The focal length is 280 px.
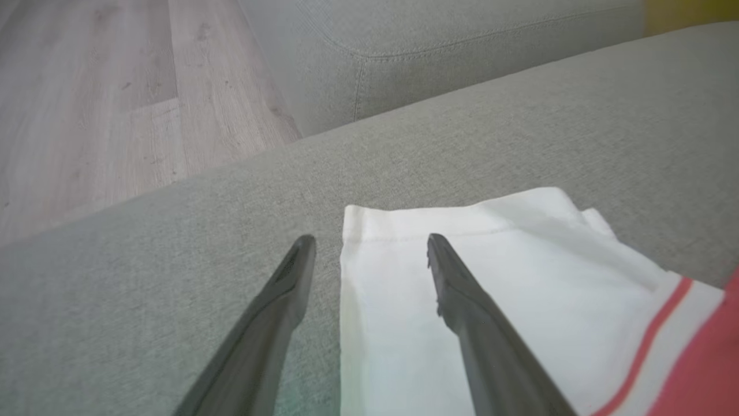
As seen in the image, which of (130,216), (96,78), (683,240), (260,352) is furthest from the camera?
(96,78)

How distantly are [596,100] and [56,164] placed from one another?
103.0 centimetres

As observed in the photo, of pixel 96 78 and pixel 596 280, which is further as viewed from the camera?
pixel 96 78

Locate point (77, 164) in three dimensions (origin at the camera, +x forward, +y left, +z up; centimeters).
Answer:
(64.6, 70.5, 13.7)

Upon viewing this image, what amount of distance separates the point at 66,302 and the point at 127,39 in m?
1.321

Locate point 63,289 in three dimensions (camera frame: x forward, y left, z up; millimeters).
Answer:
(120, 138, -31)

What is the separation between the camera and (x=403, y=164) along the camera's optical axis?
155 mm

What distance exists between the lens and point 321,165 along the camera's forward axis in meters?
0.159

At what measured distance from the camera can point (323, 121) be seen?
0.352 m

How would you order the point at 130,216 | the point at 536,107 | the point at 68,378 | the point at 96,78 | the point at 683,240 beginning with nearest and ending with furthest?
1. the point at 68,378
2. the point at 683,240
3. the point at 130,216
4. the point at 536,107
5. the point at 96,78

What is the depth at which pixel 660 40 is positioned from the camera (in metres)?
0.262

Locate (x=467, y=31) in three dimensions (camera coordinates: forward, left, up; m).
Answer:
(0.313, -0.111, 0.215)

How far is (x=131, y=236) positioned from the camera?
0.136 metres

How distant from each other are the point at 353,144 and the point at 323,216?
55 mm

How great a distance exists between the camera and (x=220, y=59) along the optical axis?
2.901 feet

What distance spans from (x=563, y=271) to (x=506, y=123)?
10.0 cm

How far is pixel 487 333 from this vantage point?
66mm

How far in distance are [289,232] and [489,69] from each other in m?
0.330

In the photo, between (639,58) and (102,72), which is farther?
(102,72)

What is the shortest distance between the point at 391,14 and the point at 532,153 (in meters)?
0.254

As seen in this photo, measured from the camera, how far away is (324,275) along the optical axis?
11.9cm

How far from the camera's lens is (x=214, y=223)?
137 mm

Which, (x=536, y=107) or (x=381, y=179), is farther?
(x=536, y=107)
